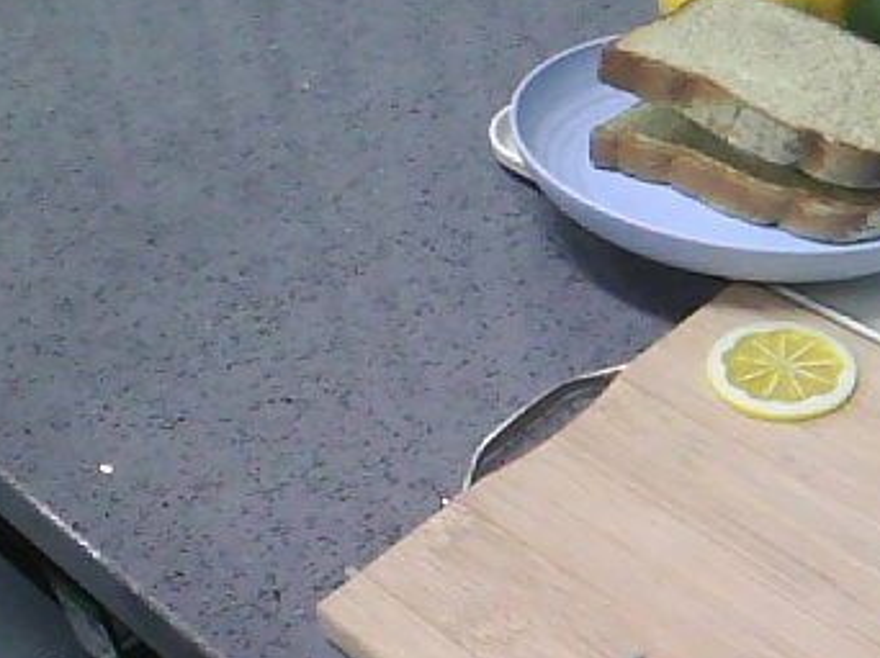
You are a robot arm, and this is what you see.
Would the left arm have the shorter reach to the lemon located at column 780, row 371, if arms stood at the photo's left and right edges?
[1] yes
[2] no
-> 2
From the point of view of a person staring straight into this camera, is the lemon toward their right or left?
[1] left
[2] right
-> 1
